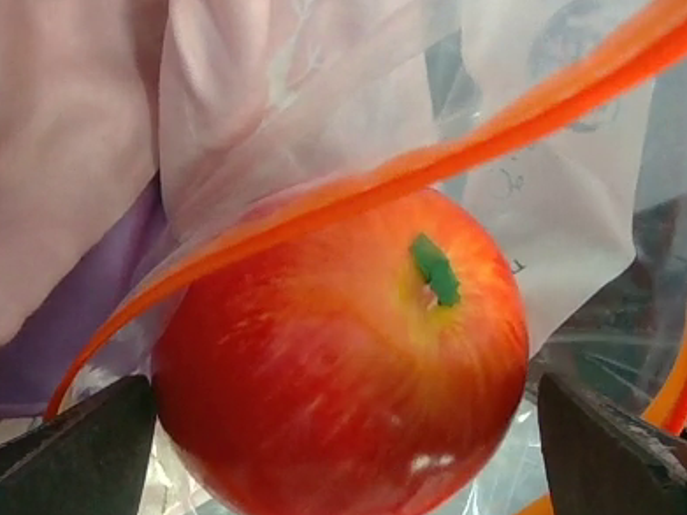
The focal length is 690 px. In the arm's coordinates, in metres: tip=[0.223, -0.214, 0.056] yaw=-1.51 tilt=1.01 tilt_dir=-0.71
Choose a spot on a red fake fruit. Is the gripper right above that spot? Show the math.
Red fake fruit: at (339, 373)
Going straight down, the gripper lands at: (342, 389)
Offset right in the picture ≈ -0.022 m
Offset up in the picture ≈ 0.014 m
Picture right, in the arm's axes = (cos(yaw), sin(yaw)) = (cos(-1.51), sin(-1.51)) = (0.061, -0.998)
Picture up, in the arm's axes = (-sin(yaw), cos(yaw)) = (0.998, 0.061)
Move = offset right × picture right + offset up × picture up = -0.022 × (0.061, -0.998) + 0.014 × (0.998, 0.061) = (0.013, 0.023) m
Target = tip + move = (0.223, -0.214) + (0.013, 0.023) = (0.236, -0.191) m
Length of the move = √(0.013² + 0.023²) = 0.026 m
Lined up (within 0.02 m)? 0.026 ≥ 0.02, so no
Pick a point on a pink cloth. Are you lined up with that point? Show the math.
Pink cloth: at (9, 48)
Going straight down, the gripper lands at: (342, 389)
Offset right in the picture ≈ -0.050 m
Offset up in the picture ≈ 0.069 m
Picture right, in the arm's axes = (cos(yaw), sin(yaw)) = (cos(-1.51), sin(-1.51)) = (0.061, -0.998)
Picture up, in the arm's axes = (-sin(yaw), cos(yaw)) = (0.998, 0.061)
Move = offset right × picture right + offset up × picture up = -0.050 × (0.061, -0.998) + 0.069 × (0.998, 0.061) = (0.066, 0.054) m
Target = tip + move = (0.223, -0.214) + (0.066, 0.054) = (0.289, -0.160) m
Length of the move = √(0.066² + 0.054²) = 0.085 m
Lined up (within 0.02 m)? 0.085 ≥ 0.02, so no
